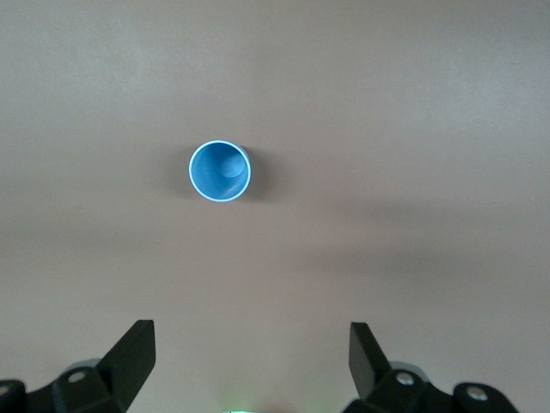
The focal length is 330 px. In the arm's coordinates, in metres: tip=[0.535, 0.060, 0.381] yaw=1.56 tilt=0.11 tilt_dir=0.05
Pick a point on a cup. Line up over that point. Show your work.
Cup: at (220, 171)
Going straight down, the gripper lands at: (266, 191)
Offset right in the image ~ -0.071 m
Offset up in the image ~ 0.033 m
Image right, in the arm's axes = (cos(yaw), sin(yaw)) = (cos(1.56), sin(1.56)) = (0.011, 1.000)
Image up, in the arm's axes = (-sin(yaw), cos(yaw)) = (-1.000, 0.011)
Move = offset right * image right + offset up * image up = -0.071 * (0.011, 1.000) + 0.033 * (-1.000, 0.011) = (-0.034, -0.071) m
Goal = tip + move = (0.535, 0.060) + (-0.034, -0.071) = (0.501, -0.011) m
Length of the move = sqrt((-0.034)**2 + (-0.071)**2) = 0.079 m
Already lined up (within 0.02 m)? 0.079 >= 0.02, so no
